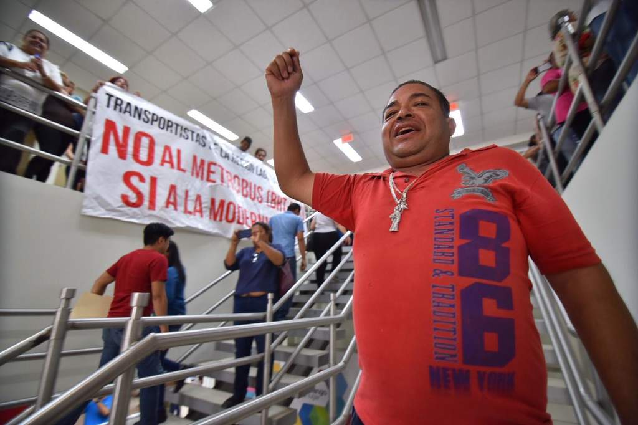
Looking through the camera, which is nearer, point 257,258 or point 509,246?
point 509,246

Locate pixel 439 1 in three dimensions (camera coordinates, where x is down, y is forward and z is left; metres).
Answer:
(-2.55, 3.20, -1.46)

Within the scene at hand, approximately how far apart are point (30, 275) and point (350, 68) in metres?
4.47

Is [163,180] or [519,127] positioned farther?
[519,127]

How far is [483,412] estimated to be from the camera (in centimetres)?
46

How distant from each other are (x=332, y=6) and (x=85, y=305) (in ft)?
12.7

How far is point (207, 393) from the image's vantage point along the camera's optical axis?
2.16 metres

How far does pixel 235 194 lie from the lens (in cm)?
333

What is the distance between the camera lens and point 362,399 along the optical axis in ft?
1.98

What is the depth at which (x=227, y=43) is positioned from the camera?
152 inches

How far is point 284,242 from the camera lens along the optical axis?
3.12 metres

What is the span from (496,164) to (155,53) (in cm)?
509

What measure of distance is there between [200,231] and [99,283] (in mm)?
1134

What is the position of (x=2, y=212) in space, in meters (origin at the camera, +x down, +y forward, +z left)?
(0.00, 1.79, 2.14)

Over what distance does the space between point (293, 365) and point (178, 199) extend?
2.01m

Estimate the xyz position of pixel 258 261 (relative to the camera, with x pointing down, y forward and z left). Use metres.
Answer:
(0.44, 2.36, 0.54)

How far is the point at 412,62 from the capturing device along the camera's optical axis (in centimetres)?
412

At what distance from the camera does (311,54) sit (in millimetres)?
4004

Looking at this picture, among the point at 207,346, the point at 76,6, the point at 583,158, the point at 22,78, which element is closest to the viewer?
the point at 583,158

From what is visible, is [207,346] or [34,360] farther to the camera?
[207,346]

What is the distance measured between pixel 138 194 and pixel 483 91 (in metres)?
5.60

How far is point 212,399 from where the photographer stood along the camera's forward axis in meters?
2.04

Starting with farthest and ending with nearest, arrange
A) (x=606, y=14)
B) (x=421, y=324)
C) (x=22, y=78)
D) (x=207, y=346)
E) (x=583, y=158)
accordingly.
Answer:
(x=207, y=346)
(x=22, y=78)
(x=583, y=158)
(x=606, y=14)
(x=421, y=324)
